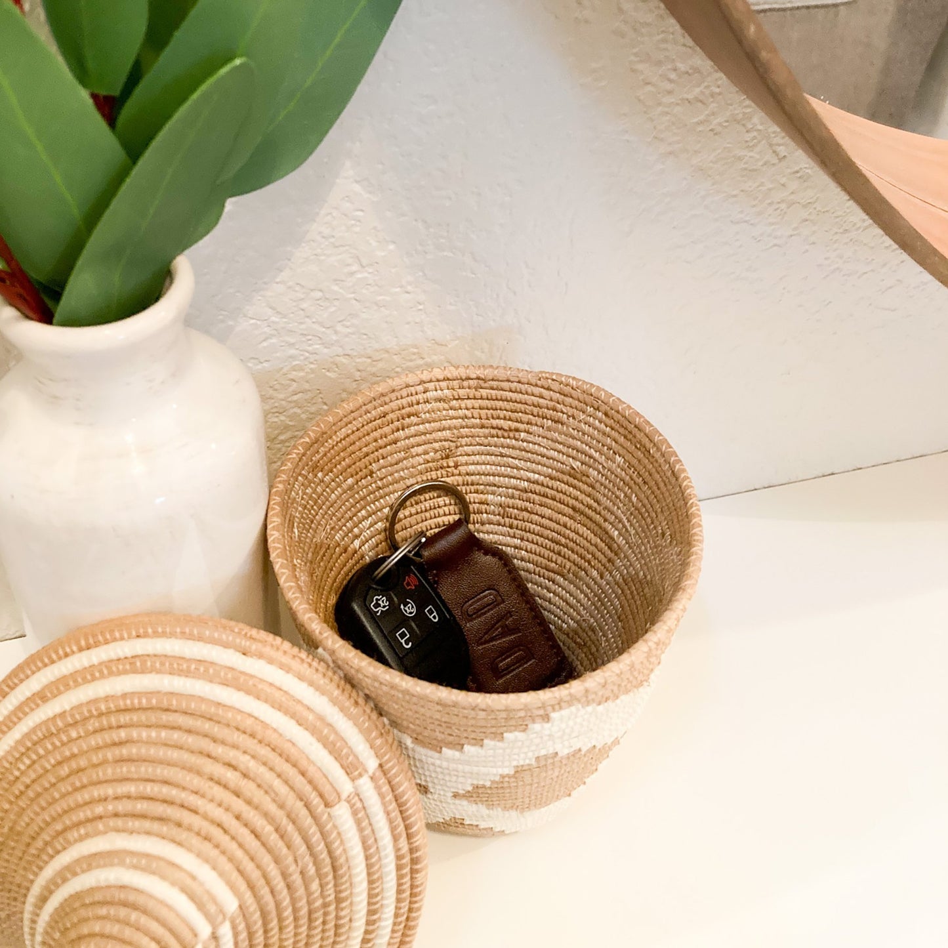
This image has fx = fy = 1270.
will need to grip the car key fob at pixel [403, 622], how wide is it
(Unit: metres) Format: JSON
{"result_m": 0.032}

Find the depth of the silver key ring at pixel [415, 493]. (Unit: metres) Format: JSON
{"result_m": 0.462}

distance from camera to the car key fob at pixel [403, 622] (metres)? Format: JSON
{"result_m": 0.435}

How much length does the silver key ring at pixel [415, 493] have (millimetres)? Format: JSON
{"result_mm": 30}

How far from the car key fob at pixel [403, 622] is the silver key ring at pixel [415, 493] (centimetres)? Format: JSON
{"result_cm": 5.1}

